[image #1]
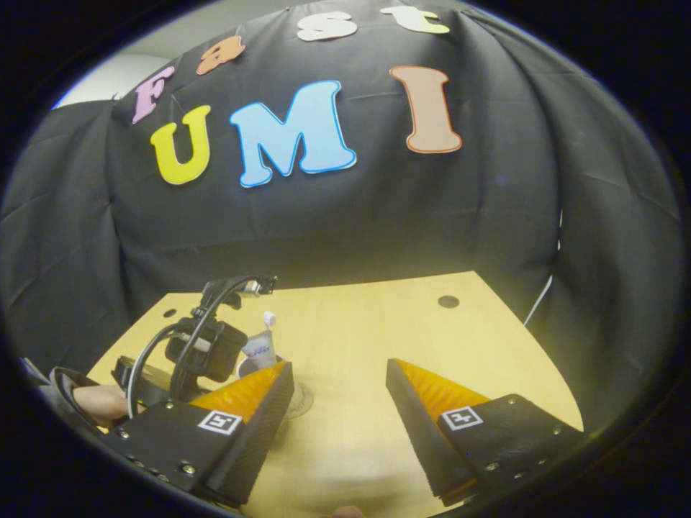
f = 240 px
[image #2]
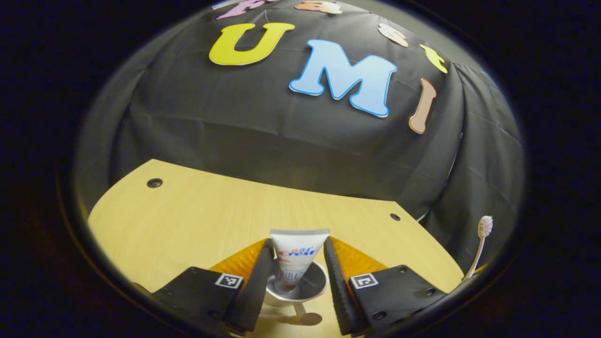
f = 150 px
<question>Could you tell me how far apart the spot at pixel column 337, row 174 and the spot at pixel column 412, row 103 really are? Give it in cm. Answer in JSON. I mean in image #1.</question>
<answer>{"answer_cm": 30.0}</answer>
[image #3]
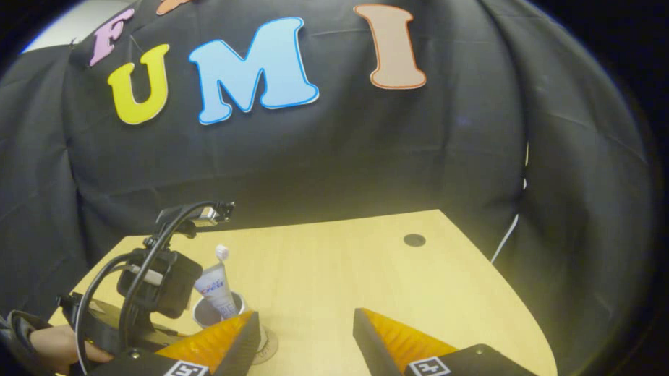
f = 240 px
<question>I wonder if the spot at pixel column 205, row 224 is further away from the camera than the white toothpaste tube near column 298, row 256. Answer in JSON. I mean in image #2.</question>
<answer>{"answer": true}</answer>
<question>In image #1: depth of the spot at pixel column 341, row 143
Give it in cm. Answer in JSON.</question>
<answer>{"answer_cm": 52.2}</answer>
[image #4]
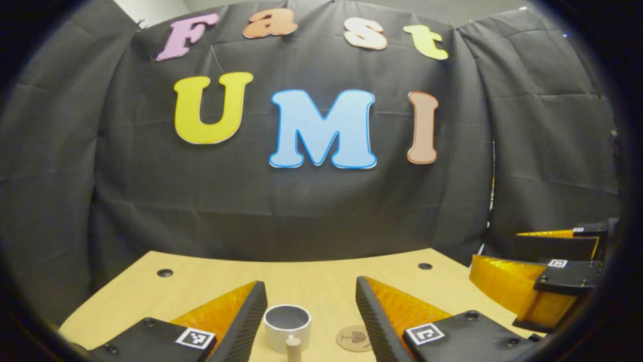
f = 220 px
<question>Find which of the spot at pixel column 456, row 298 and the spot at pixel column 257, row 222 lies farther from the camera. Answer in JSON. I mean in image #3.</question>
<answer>{"answer": "spot at pixel column 257, row 222"}</answer>
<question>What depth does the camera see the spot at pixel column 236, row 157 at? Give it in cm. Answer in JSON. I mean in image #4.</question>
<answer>{"answer_cm": 65.0}</answer>
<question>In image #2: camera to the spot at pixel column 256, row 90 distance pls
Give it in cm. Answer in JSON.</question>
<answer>{"answer_cm": 45.7}</answer>
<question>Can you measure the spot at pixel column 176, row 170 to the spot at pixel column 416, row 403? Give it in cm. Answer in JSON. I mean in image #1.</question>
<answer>{"answer_cm": 95.9}</answer>
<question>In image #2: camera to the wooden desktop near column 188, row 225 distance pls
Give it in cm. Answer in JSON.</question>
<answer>{"answer_cm": 32.0}</answer>
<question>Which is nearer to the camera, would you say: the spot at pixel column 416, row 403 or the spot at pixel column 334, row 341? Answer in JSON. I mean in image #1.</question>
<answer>{"answer": "spot at pixel column 416, row 403"}</answer>
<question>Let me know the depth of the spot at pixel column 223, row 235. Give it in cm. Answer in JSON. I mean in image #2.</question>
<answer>{"answer_cm": 34.6}</answer>
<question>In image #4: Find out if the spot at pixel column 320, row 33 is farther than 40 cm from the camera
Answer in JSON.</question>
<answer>{"answer": true}</answer>
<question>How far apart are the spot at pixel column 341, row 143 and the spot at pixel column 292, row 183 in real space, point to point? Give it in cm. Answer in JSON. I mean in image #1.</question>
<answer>{"answer_cm": 17.9}</answer>
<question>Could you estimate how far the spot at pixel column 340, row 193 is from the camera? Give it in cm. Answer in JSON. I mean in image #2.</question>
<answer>{"answer_cm": 69.8}</answer>
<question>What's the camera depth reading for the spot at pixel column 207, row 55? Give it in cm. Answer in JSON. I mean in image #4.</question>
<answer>{"answer_cm": 58.5}</answer>
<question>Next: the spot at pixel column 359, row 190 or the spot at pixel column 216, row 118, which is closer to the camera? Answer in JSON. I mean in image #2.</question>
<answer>{"answer": "spot at pixel column 216, row 118"}</answer>
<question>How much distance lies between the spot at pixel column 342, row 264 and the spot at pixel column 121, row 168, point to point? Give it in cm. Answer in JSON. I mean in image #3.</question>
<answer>{"answer_cm": 87.1}</answer>
